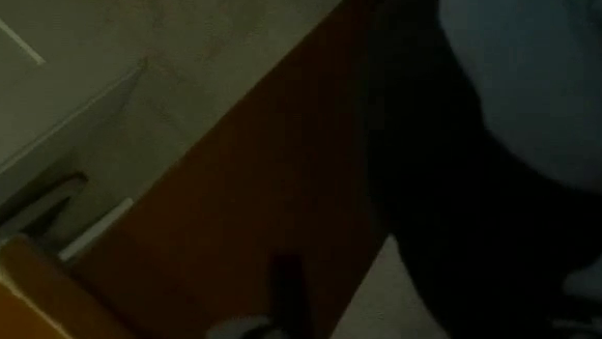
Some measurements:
Seen from the camera, pixel 302,153 lies at a depth of 278 millimeters.
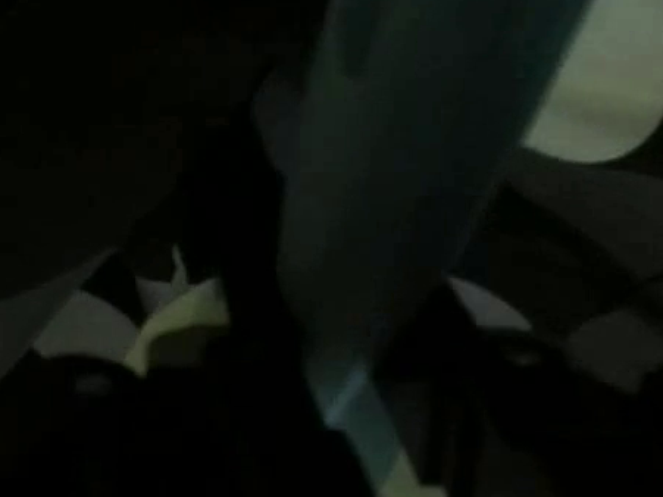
Seen from the camera, pixel 24,83 lies at a depth of 251 millimeters.
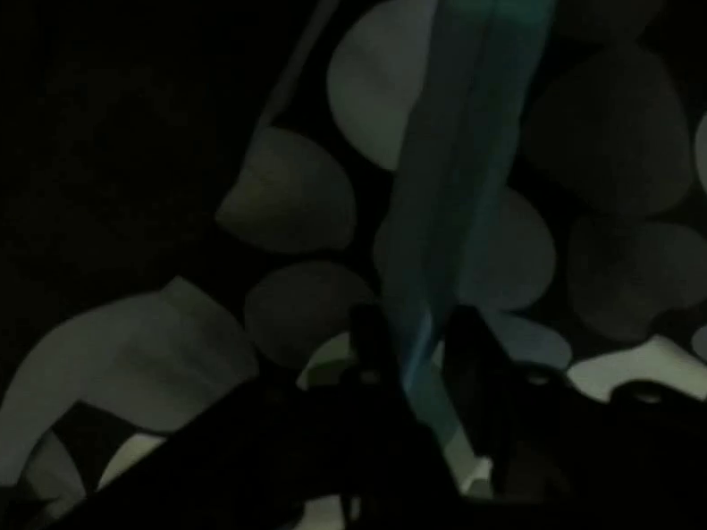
Seen from the camera, pixel 82,483 lies at a depth of 260 millimeters.
